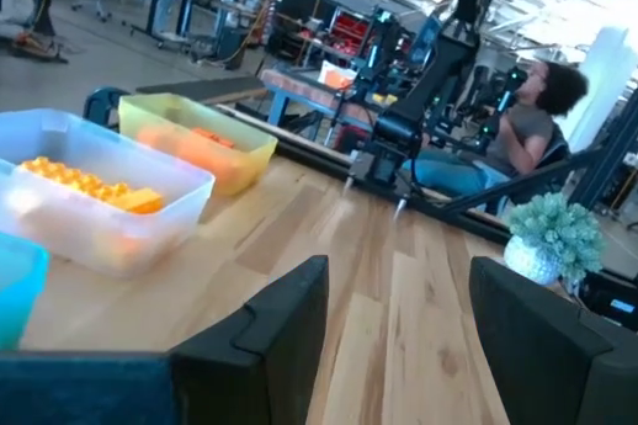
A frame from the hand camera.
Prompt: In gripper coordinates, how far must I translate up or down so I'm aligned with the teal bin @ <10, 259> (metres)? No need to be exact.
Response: down by 0.05

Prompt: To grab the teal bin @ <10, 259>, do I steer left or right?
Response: left

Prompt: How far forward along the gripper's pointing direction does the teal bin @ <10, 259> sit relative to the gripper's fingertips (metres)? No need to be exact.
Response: 0.11

